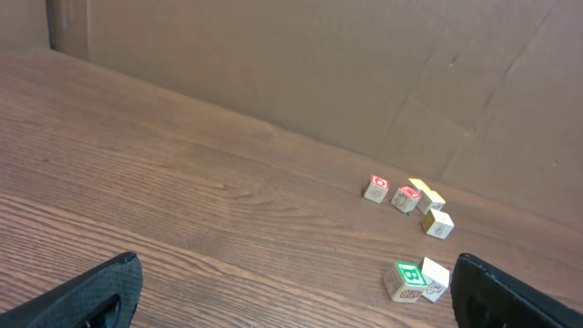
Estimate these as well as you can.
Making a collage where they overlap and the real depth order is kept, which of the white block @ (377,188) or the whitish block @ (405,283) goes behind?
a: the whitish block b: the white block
b: the white block
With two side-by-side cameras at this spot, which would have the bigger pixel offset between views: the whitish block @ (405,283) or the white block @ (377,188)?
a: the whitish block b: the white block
a: the whitish block
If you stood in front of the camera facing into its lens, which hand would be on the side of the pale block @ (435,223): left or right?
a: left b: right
a: left
